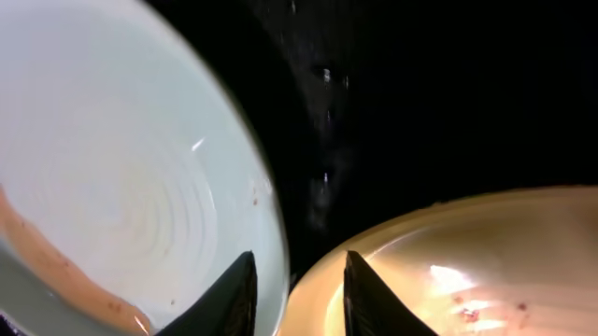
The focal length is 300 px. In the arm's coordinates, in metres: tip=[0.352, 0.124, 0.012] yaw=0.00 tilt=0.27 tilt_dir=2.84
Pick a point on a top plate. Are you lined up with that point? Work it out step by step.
Top plate: at (134, 174)
Spot straight below the gripper: (309, 244)
Error right in the picture ~ -0.075 m
Error up in the picture ~ 0.020 m
Picture right, in the arm's axes = (cos(yaw), sin(yaw)) = (cos(0.00), sin(0.00)) = (1.000, 0.000)
Picture up, in the arm's axes = (-sin(yaw), cos(yaw)) = (0.000, 1.000)
Move = error right * picture right + error up * picture up = -0.075 * (1.000, 0.000) + 0.020 * (0.000, 1.000) = (-0.075, 0.020) m
Target = tip + move = (0.352, 0.124) + (-0.075, 0.020) = (0.277, 0.144) m
Length of the move = sqrt((-0.075)**2 + 0.020**2) = 0.078 m
Lined up (within 0.02 m)? 0.078 >= 0.02, so no
